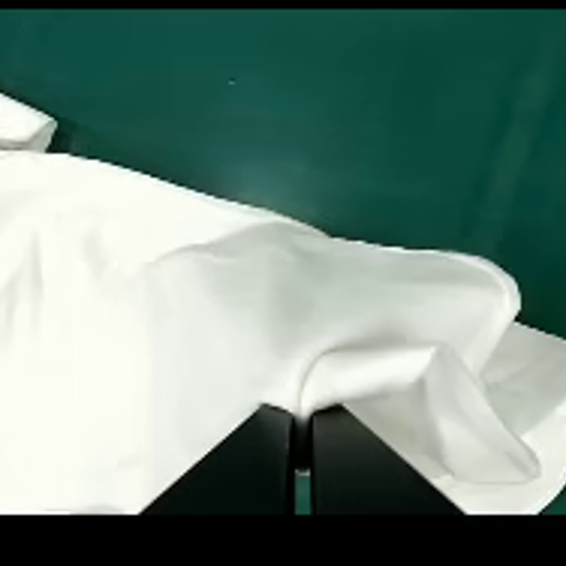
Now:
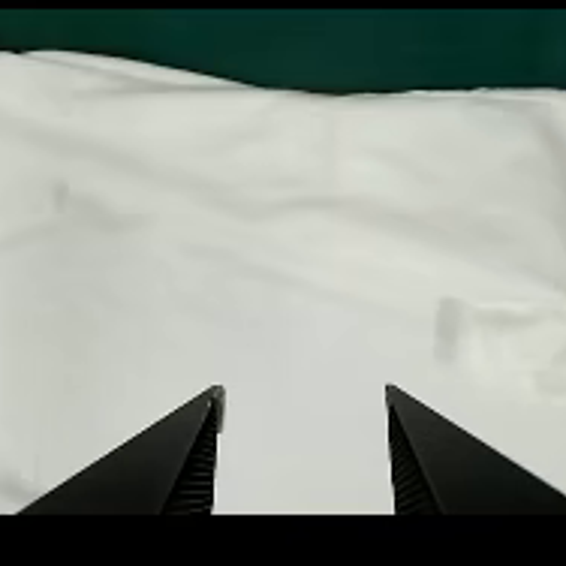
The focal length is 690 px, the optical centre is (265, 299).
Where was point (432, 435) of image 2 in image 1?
on the gripper
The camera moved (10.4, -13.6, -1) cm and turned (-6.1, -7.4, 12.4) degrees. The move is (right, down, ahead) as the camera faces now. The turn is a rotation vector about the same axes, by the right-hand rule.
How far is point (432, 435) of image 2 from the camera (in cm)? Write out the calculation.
In image 1: it moves with the camera, so can't triangulate
Depth by eye ≈ 13.4 cm
